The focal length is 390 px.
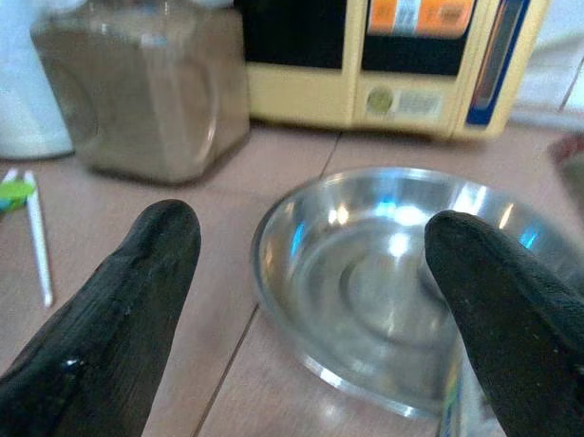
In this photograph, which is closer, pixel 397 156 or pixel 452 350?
pixel 452 350

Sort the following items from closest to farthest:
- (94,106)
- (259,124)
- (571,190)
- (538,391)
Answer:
(538,391) < (94,106) < (571,190) < (259,124)

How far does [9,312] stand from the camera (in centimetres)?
19.8

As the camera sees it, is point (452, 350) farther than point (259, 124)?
No

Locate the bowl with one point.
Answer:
[365, 284]

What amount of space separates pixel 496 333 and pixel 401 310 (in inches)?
4.94

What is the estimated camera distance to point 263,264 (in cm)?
18.6

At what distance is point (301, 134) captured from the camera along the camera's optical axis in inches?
14.05

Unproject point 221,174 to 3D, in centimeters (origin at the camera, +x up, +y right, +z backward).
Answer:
(3.5, -5.6, -30.3)

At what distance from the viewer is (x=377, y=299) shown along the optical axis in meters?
0.20

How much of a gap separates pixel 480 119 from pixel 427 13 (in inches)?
3.60

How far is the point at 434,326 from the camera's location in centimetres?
18.7

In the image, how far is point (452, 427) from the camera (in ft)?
0.47

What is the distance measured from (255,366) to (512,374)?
0.402 ft

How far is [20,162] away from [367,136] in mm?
300

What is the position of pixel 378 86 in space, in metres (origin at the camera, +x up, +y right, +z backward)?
(0.103, 0.067, -0.297)

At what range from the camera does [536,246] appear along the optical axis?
200mm

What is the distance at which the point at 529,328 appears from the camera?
0.213 feet
